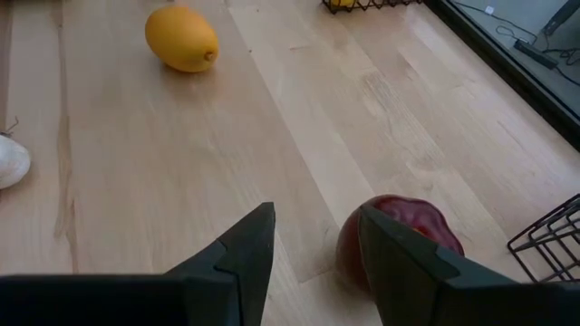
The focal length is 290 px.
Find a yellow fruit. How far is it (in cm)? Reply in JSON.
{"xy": [179, 34], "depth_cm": 27.1}
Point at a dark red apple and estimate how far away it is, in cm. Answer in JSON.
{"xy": [411, 211], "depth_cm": 17.1}
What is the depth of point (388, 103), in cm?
32.5
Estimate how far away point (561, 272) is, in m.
0.24
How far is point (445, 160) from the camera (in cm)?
29.2
